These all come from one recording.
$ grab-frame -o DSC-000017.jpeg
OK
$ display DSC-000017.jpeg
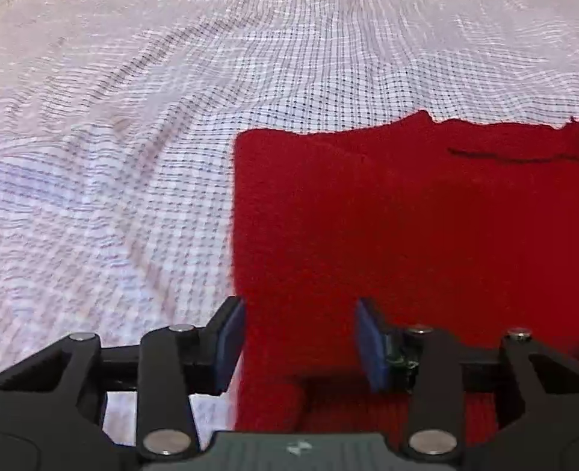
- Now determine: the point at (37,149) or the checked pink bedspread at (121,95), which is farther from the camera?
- I'd go with the checked pink bedspread at (121,95).
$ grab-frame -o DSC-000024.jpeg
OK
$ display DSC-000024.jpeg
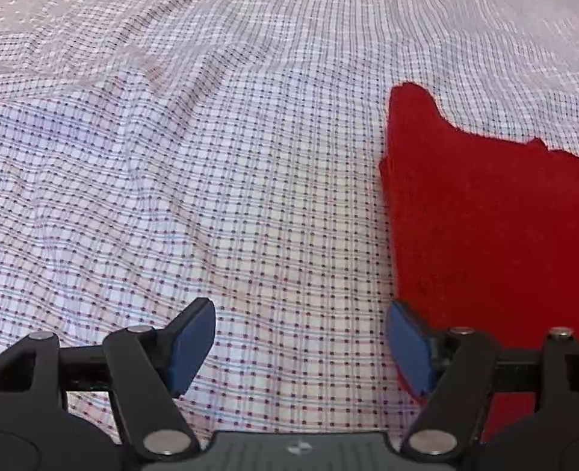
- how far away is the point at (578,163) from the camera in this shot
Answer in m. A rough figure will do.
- 0.32 m.
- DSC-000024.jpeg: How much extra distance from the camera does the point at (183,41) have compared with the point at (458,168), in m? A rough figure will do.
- Approximately 0.07 m.
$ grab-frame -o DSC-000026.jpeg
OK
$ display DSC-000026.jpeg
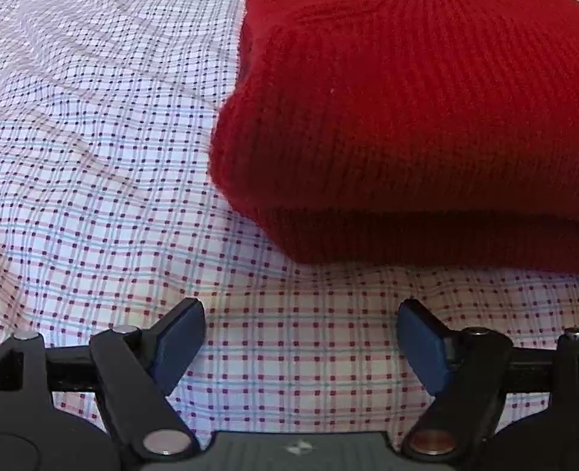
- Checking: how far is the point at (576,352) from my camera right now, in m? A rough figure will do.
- It's roughly 0.08 m from the lens.
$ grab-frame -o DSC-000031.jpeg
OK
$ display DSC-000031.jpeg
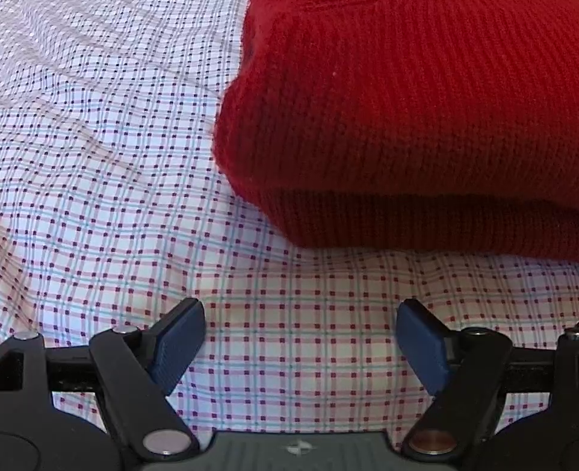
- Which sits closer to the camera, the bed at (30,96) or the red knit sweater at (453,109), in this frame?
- I'd say the red knit sweater.
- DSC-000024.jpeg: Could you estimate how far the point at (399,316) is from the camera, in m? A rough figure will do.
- Maybe 0.13 m.
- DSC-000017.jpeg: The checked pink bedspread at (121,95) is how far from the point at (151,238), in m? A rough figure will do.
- ~0.19 m
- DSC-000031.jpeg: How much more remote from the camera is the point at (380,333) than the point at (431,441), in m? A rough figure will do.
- By about 0.11 m.
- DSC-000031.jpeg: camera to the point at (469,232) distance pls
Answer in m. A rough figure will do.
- Around 0.17 m.
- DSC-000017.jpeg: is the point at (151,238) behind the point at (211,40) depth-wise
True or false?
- false
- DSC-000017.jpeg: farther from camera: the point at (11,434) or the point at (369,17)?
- The point at (369,17) is farther.
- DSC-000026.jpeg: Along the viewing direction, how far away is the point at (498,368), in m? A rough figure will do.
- Depth: 0.08 m.
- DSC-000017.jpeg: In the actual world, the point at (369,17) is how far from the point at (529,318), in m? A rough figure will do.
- About 0.43 m, straight-line.
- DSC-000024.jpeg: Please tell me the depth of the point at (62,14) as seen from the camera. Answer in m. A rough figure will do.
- Somewhere near 0.39 m.
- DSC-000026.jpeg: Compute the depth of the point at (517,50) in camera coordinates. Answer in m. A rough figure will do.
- That's 0.14 m.
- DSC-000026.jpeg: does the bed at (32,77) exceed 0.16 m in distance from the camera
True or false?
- true
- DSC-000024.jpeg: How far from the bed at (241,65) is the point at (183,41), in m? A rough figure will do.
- Close to 0.06 m.
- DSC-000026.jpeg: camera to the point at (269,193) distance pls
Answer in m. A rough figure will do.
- About 0.14 m from the camera.
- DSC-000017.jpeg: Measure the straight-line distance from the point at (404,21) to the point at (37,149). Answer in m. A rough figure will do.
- They're about 0.43 m apart.
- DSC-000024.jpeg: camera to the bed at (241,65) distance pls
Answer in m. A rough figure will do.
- It's about 0.35 m away.
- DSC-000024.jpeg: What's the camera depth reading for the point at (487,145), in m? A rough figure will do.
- Depth: 0.32 m.
